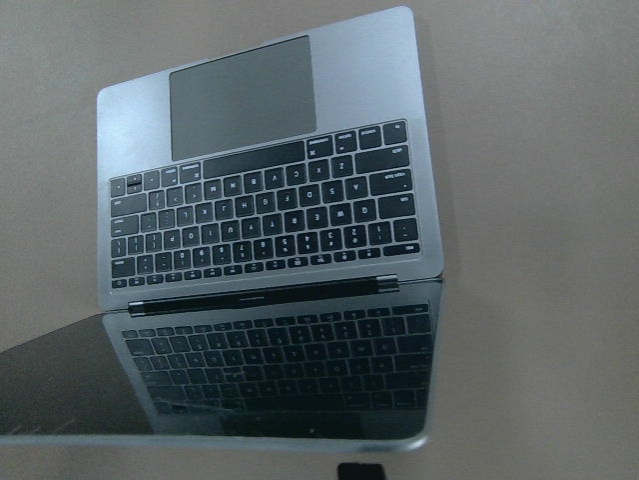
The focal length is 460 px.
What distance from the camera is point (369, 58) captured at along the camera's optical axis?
0.360 m

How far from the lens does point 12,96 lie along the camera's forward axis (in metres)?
0.491

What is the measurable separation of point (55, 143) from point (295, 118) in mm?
262

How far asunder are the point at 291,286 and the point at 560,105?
0.764 feet

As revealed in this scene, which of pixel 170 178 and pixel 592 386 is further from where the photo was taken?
pixel 170 178

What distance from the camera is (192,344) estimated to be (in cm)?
33.0

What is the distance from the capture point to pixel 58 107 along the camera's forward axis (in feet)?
1.537

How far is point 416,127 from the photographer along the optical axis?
1.119 feet

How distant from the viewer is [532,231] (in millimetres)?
316

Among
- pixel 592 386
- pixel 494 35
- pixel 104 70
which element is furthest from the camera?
pixel 104 70

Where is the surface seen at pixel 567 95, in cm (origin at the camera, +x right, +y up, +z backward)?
(17.1, 9.9, -32.0)

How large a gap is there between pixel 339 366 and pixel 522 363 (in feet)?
0.512

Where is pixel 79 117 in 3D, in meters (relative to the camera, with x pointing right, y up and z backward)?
(-0.239, 0.120, -0.457)

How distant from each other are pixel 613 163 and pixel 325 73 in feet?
0.712

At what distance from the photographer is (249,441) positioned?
0.489 ft

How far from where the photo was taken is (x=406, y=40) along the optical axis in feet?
1.157

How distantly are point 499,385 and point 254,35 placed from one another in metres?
0.344

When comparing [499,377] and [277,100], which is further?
[277,100]

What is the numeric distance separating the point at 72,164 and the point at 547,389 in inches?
17.85

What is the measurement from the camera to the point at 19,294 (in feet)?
1.484

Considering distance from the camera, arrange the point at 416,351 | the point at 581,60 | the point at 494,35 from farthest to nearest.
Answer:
the point at 494,35
the point at 581,60
the point at 416,351

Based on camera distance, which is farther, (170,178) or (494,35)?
(170,178)

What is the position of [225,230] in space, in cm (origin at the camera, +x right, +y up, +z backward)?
(-7.9, 0.7, -37.9)
